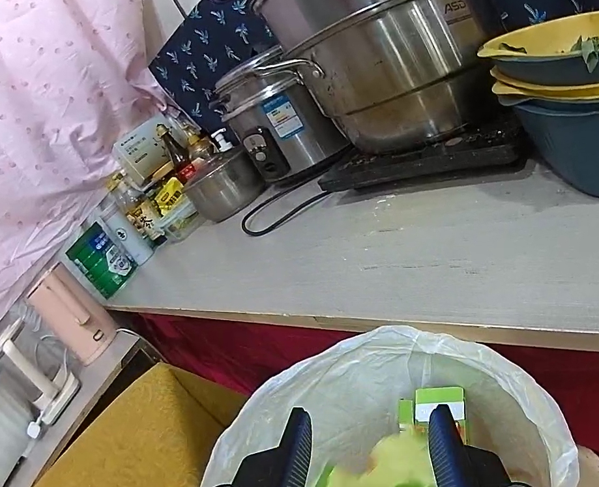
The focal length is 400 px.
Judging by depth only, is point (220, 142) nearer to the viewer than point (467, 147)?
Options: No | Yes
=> No
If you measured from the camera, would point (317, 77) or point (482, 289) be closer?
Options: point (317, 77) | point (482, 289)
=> point (482, 289)
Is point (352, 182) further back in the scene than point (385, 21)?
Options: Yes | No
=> Yes
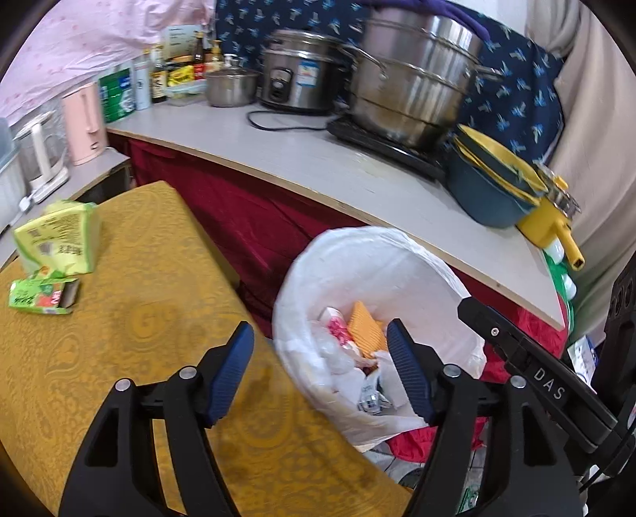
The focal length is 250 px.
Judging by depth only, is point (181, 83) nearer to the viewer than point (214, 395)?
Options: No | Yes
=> No
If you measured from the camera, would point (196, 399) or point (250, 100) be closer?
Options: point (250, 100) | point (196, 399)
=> point (196, 399)
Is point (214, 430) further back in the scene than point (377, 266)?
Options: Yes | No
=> No
